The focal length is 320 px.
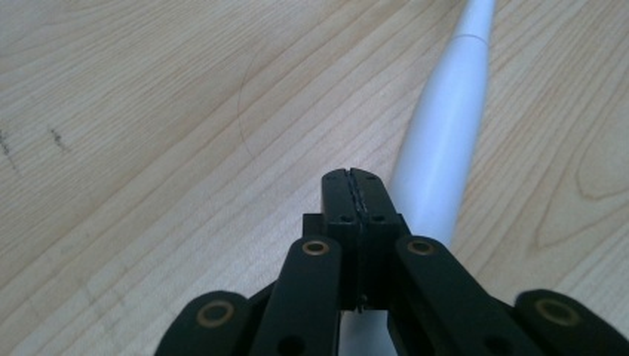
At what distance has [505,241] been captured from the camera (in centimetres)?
12.0

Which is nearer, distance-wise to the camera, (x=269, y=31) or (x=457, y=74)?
(x=457, y=74)

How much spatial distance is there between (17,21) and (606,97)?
0.932 feet

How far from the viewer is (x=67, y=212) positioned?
0.440ft

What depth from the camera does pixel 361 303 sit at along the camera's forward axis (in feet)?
0.263

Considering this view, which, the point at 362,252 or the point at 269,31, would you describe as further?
the point at 269,31

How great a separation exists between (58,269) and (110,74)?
0.296 feet

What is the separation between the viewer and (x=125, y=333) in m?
0.118

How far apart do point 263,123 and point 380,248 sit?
84 millimetres

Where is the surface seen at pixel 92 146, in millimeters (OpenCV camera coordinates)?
(-99, -14, 143)

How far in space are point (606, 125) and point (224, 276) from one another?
0.540 feet

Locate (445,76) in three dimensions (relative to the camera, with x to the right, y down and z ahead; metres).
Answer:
(0.054, -0.042, 0.131)

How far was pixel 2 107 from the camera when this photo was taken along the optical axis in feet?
0.499

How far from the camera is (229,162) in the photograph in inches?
5.36

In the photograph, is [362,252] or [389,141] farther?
[389,141]

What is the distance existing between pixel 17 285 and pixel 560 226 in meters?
0.211

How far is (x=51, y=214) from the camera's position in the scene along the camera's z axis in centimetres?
13.4

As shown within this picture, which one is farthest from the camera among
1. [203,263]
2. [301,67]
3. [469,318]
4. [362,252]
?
[301,67]

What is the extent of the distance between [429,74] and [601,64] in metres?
0.074

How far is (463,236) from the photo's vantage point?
121 millimetres

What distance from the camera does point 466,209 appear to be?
0.124 meters

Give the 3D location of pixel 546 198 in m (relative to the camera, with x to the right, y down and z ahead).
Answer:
(0.090, 0.008, 0.123)

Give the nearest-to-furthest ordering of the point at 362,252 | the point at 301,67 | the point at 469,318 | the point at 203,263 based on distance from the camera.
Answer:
1. the point at 469,318
2. the point at 362,252
3. the point at 203,263
4. the point at 301,67
